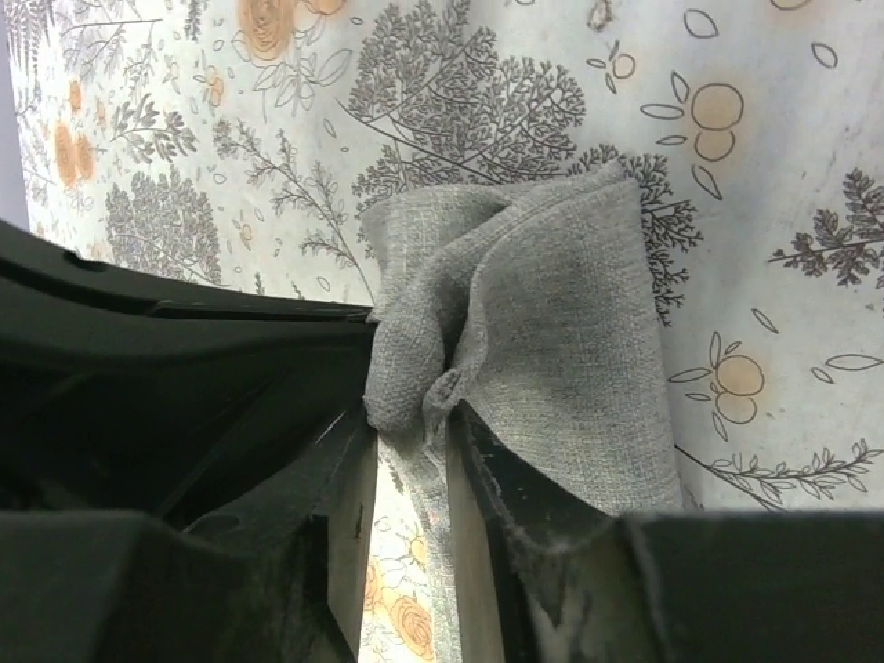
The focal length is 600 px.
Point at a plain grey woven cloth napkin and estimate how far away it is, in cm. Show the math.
Position in the image: (515, 311)
Opposite edges: (380, 433), (665, 395)
Span in the image = sqrt((665 - 380)**2 + (433 - 395)**2) = 288 px
Physical span ~ 6.6 cm
Depth = focal length * physical span / span in the image = 600 * 6.6 / 288 = 13.8 cm
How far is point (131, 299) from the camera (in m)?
0.126
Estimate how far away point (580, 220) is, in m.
0.127
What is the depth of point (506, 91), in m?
0.164
